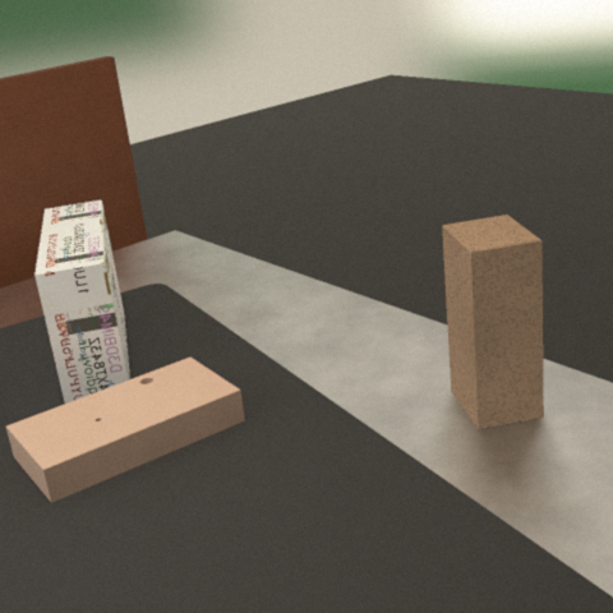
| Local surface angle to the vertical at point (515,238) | 88° |
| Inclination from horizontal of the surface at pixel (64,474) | 90° |
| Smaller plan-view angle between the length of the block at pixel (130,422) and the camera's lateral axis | 35° |
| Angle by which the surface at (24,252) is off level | 90° |
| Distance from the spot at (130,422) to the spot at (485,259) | 10.8 in |
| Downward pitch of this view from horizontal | 23° |
